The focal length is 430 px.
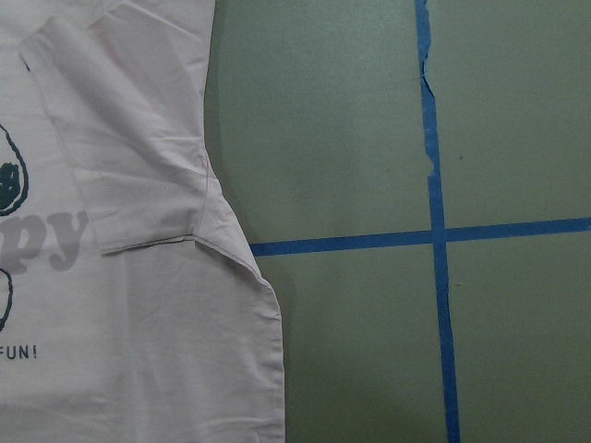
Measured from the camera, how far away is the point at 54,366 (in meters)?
0.32

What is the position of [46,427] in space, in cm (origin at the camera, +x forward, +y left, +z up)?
(32.0, 18.8, -15.7)

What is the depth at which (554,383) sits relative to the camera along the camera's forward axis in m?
0.32

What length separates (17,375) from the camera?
32.1 cm

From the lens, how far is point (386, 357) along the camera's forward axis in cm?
31.8

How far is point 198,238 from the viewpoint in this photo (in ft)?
1.03

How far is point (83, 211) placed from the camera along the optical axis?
32.4 centimetres

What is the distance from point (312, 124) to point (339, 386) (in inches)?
7.79

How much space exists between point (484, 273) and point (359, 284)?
0.09 meters

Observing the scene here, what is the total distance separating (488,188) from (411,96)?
9.0 cm

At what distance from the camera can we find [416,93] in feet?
1.05

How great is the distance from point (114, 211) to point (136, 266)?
4.5 centimetres

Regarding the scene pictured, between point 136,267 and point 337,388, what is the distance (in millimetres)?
176

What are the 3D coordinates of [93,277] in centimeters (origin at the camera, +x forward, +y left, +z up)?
(32.2, 15.3, -4.3)

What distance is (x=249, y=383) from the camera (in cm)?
32.0

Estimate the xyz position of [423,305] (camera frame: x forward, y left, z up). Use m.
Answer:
(0.318, -0.094, -0.064)

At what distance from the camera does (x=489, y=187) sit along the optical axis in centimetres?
31.9

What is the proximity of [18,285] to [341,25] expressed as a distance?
1.031 ft
